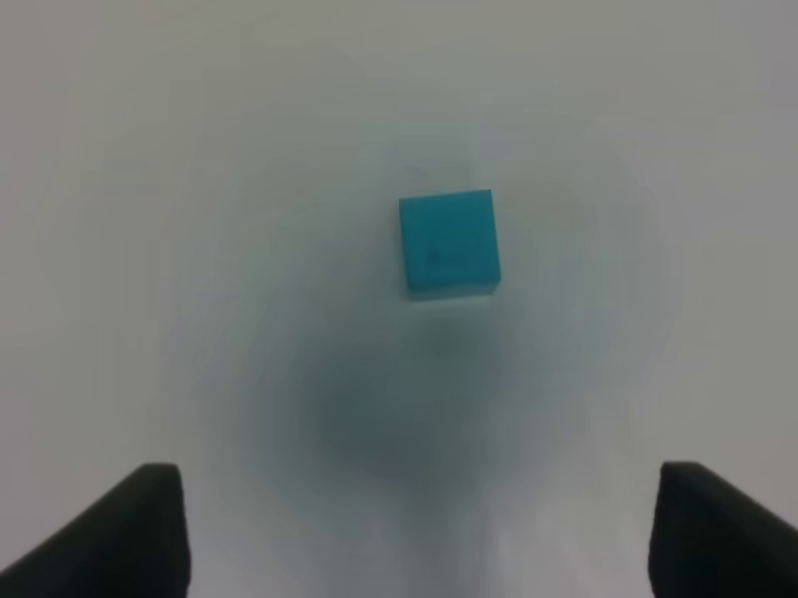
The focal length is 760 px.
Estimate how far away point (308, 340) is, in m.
0.34
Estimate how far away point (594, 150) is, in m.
0.36
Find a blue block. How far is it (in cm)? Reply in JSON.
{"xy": [450, 243], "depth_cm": 32.3}
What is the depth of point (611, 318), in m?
0.34
